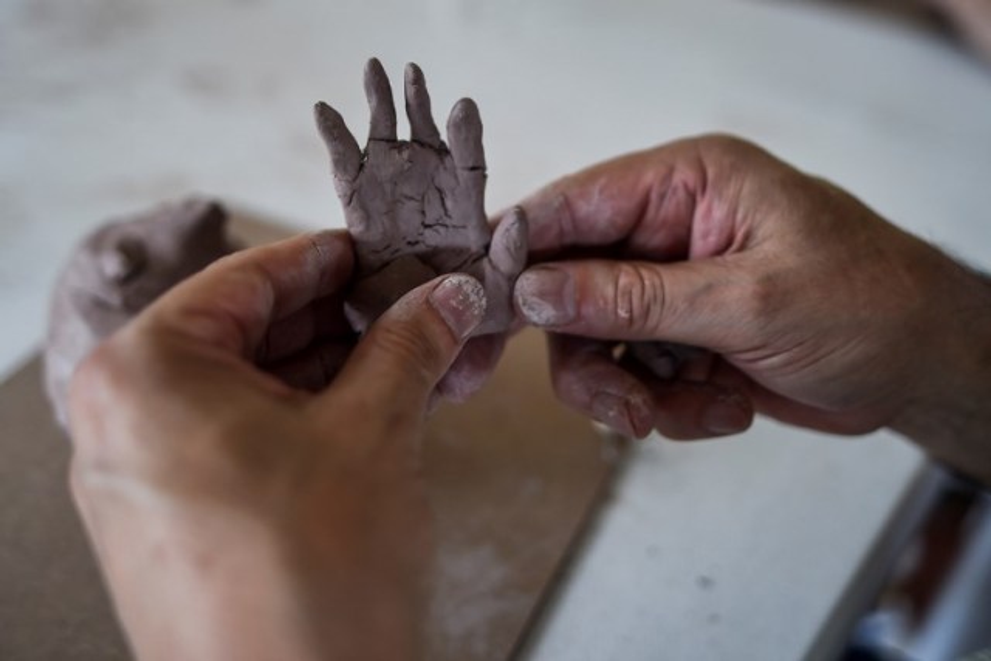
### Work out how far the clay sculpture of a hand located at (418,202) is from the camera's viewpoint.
about 14.7 in

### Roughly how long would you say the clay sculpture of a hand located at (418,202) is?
about 3.3 in

